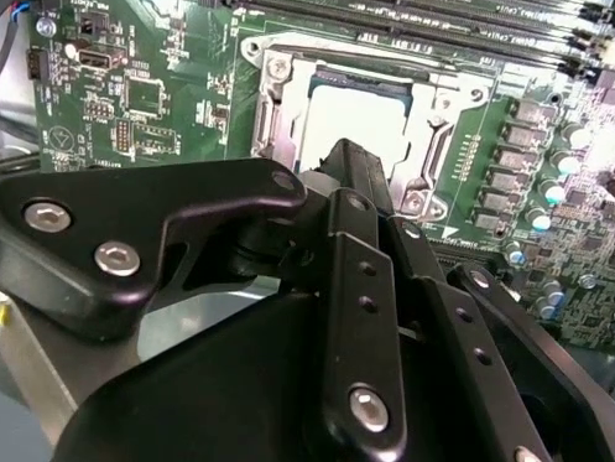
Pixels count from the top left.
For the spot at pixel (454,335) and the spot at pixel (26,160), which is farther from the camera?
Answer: the spot at pixel (26,160)
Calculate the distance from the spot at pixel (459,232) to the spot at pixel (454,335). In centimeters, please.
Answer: 15.7 centimetres
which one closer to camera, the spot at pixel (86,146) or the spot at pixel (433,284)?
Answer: the spot at pixel (433,284)
